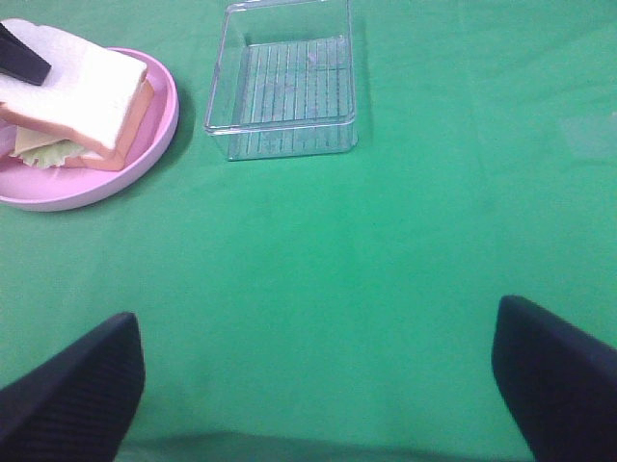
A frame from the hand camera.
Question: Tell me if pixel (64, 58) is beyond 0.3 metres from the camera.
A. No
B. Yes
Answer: B. Yes

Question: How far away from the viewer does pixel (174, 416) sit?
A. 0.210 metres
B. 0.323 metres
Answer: B. 0.323 metres

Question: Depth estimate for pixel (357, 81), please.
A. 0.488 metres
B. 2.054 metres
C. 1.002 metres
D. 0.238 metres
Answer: A. 0.488 metres

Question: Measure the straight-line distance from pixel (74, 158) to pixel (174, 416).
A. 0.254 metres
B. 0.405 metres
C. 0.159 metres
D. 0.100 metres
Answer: A. 0.254 metres

